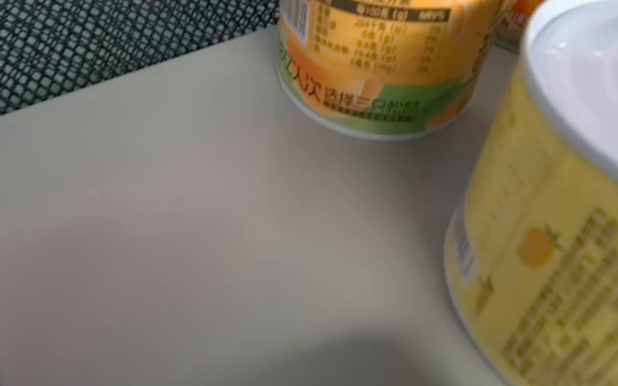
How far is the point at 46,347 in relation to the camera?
0.112 meters

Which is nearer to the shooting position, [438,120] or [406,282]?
[406,282]

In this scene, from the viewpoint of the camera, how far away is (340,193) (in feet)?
0.484

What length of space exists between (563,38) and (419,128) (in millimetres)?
65

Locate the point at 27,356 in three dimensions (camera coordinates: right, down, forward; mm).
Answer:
(-68, 36, 111)

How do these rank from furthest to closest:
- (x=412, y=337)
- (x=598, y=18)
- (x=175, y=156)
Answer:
1. (x=175, y=156)
2. (x=412, y=337)
3. (x=598, y=18)

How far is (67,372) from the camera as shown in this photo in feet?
0.359

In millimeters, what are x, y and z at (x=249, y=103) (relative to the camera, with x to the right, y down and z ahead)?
(-22, -31, 169)

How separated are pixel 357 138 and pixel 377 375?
7.2 centimetres

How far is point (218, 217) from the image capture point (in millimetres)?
139

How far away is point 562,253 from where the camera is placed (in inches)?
3.59

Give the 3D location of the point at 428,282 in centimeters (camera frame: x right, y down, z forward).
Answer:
(3.0, 2.1, 13.3)

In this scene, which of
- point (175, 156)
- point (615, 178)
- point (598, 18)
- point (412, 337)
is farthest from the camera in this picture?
point (175, 156)

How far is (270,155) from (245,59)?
0.051 metres

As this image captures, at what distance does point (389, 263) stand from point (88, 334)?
0.080m

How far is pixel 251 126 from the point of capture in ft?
0.534

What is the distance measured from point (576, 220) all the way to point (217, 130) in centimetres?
10.9

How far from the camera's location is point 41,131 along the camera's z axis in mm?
155

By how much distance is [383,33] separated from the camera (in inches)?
5.24

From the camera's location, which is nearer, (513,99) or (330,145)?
(513,99)

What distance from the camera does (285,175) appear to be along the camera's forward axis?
150 millimetres

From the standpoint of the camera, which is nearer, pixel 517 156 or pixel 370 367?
pixel 517 156

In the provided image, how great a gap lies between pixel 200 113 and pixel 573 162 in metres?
0.117
